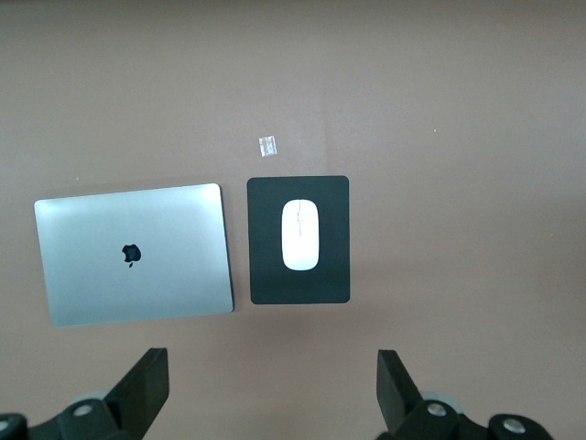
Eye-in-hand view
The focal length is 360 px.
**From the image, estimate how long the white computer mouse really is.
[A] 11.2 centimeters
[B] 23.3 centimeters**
[A]

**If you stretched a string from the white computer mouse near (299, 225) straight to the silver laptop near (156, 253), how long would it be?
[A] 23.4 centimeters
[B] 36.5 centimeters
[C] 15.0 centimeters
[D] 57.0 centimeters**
[A]

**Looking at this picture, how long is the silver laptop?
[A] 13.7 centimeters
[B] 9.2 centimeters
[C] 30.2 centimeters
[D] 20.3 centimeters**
[C]

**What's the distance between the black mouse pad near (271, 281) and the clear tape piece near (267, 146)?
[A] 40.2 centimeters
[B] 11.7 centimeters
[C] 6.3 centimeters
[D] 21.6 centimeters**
[D]

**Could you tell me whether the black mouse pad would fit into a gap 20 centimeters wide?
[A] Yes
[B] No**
[A]

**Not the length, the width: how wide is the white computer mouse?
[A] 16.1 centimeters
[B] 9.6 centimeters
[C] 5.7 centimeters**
[C]

